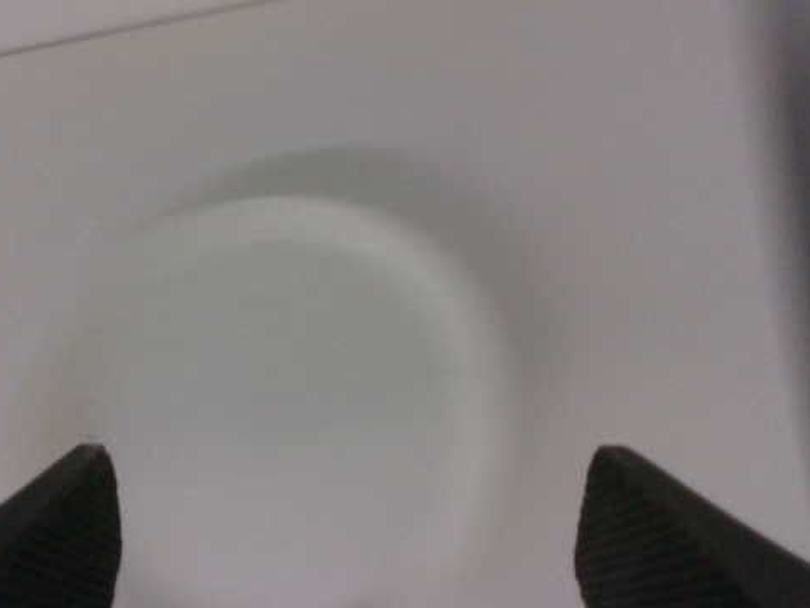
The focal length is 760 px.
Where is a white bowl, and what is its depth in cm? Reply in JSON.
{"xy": [291, 389], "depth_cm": 30.6}
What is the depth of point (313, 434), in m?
0.30
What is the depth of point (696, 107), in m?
0.31
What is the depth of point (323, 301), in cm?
31.0
